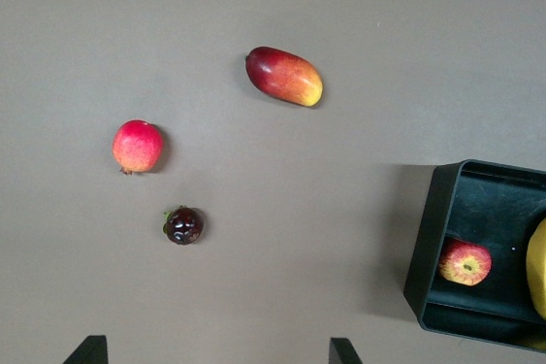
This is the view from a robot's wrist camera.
[request] A hand reaching in from which edge of the photo is less likely to knock the small dark fruit at (183, 225), right or left?
Options: right | left
[reply] right
[request] If the left and right halves of the photo were swapped, would the part of the box at (433, 259) end up in the right half?
Options: no | yes
[reply] no
